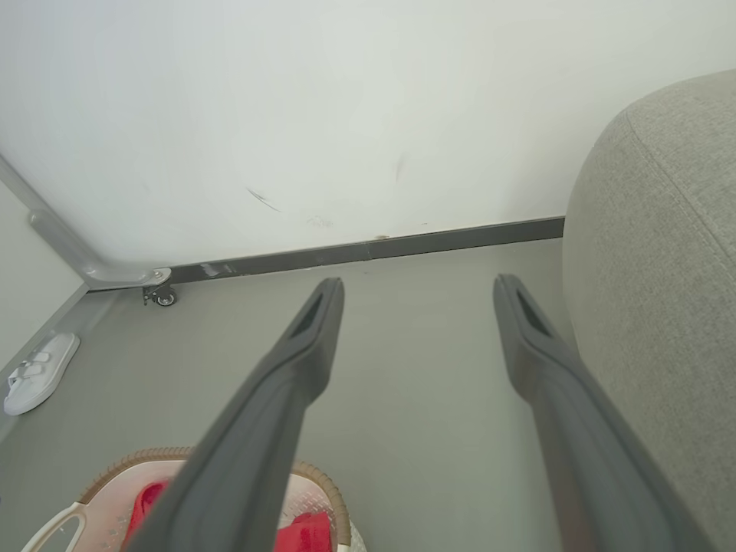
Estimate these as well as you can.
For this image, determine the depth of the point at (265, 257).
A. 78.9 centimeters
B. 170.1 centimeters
A.
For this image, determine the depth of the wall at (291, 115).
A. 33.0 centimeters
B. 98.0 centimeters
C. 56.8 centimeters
C.
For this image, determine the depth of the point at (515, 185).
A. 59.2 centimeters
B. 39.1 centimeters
A.
